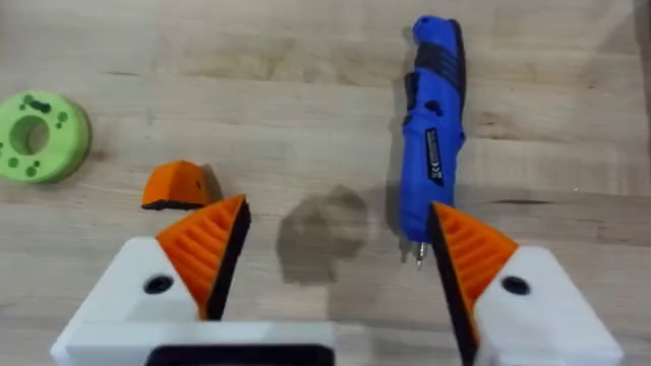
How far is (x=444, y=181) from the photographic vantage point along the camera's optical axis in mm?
310

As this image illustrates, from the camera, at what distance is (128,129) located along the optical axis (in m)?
0.37

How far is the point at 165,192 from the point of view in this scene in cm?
28.0

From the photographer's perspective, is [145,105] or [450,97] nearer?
[450,97]

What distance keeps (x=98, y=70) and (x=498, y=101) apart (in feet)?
1.31

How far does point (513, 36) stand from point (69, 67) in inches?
17.54

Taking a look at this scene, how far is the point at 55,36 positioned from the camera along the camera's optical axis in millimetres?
379

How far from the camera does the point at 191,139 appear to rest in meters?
0.36

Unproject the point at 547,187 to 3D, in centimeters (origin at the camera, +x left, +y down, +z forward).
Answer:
(-20.6, 0.9, 35.1)

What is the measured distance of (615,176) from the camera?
0.35 metres

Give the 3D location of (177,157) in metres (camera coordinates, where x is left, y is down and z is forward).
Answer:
(0.148, -0.020, 0.362)

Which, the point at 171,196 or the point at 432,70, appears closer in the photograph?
the point at 171,196

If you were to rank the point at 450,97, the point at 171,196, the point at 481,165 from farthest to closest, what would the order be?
the point at 481,165, the point at 450,97, the point at 171,196

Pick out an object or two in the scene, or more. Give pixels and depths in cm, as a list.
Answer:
- green disc [37,137]: 36.3 cm
- blue screwdriver [430,128]: 31.7 cm

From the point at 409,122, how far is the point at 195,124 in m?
0.20

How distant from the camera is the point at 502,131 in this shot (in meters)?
0.36

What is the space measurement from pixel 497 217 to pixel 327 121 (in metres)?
0.18

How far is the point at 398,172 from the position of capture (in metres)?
0.35
